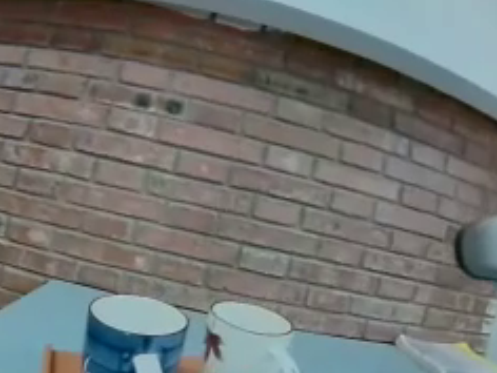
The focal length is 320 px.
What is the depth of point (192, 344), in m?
0.553
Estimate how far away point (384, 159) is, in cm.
69.9
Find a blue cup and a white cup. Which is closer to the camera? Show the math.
Blue cup: at (133, 346), depth ≈ 20.3 cm
White cup: at (253, 342), depth ≈ 25.2 cm
Depths: 20.3 < 25.2
Closer: blue cup
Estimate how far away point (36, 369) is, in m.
0.350
